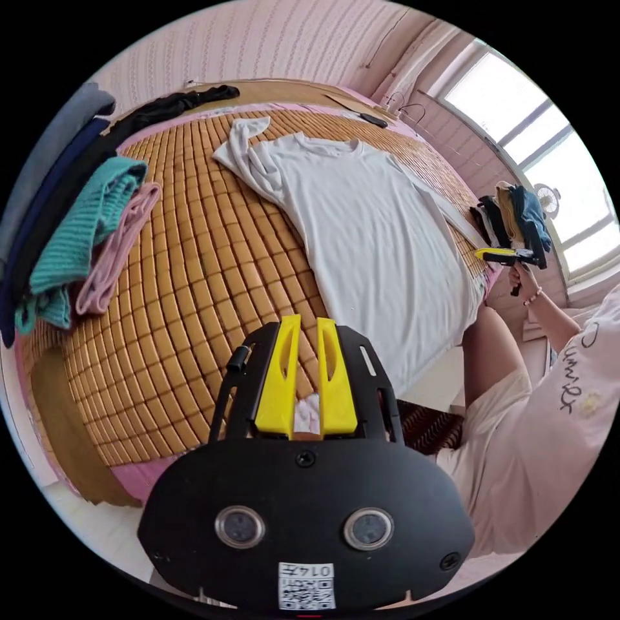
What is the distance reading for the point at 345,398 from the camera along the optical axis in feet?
0.230

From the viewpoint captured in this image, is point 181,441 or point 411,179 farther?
point 411,179

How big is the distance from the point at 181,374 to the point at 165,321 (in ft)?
0.229

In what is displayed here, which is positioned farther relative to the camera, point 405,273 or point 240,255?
point 405,273

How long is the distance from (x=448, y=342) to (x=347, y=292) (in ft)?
0.878

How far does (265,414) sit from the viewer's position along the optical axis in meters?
0.063

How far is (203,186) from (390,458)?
0.402 metres

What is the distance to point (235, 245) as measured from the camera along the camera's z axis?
23.2 cm

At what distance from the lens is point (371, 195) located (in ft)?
1.109

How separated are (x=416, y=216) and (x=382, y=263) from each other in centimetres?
21.3

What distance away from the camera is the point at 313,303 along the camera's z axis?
0.827ft

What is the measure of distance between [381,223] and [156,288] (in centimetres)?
39.9

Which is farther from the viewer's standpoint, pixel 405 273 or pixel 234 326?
pixel 405 273

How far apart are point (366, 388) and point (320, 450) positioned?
35 millimetres

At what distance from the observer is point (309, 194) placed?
0.287 m

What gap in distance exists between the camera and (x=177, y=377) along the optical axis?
180 mm

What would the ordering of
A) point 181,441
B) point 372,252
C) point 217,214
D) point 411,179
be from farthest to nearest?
point 411,179
point 372,252
point 217,214
point 181,441

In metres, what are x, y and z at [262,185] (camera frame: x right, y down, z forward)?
(-0.084, -0.220, 0.251)

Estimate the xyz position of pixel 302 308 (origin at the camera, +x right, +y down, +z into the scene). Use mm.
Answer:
(-14, -11, 246)

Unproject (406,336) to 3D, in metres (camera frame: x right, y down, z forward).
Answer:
(0.156, 0.033, 0.280)

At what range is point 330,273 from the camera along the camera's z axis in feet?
0.852

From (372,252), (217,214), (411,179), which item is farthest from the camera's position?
(411,179)

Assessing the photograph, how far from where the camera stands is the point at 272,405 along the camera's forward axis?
0.220 feet
